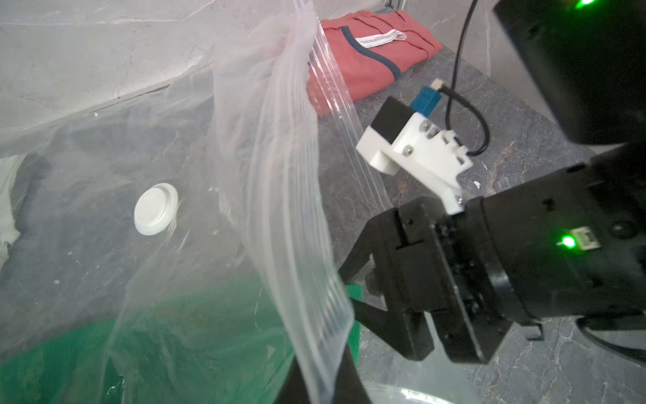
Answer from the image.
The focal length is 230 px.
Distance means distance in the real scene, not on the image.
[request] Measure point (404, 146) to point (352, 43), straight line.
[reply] approx. 0.322 m
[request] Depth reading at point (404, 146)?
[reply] approx. 0.145 m
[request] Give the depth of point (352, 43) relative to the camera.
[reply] approx. 0.387 m
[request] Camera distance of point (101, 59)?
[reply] approx. 0.327 m
